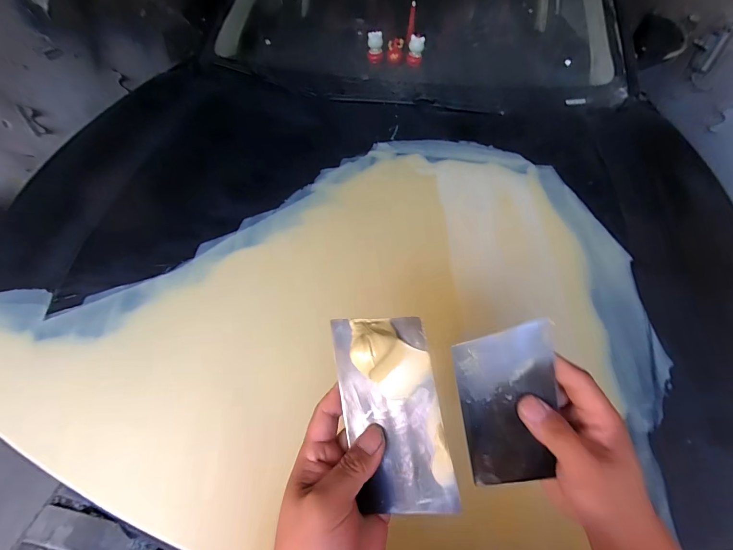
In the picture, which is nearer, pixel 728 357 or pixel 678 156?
pixel 728 357

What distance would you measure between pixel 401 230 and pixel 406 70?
79.3 centimetres

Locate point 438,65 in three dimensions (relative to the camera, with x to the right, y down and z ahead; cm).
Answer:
(22.7, -66.3, 104.0)

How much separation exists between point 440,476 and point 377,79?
1088 mm

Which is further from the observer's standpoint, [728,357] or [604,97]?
[604,97]

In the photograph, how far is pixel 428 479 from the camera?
0.223m

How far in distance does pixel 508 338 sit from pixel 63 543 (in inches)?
63.92

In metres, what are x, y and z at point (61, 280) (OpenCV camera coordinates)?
(-0.488, 0.009, 0.525)

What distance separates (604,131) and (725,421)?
2.166 ft

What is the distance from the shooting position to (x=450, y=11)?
6.652 feet

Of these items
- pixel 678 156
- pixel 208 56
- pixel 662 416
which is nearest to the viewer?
pixel 662 416

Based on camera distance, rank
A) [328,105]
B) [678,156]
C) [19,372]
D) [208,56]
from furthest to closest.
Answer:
[208,56] > [328,105] > [678,156] > [19,372]

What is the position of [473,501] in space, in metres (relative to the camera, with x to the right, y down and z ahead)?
(0.213, 0.450, 0.653)

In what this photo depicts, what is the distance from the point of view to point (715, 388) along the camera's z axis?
41.5 cm

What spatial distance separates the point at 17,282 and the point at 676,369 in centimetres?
97.9

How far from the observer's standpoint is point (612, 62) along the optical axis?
1051 mm

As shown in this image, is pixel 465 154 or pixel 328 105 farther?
pixel 328 105

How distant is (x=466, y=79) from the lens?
994mm

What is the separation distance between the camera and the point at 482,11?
1994 millimetres

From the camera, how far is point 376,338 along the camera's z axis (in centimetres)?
23.5

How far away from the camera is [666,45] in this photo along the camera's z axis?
1.214 m

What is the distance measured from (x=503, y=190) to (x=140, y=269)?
2.089 feet

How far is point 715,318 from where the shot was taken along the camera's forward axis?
0.471 metres
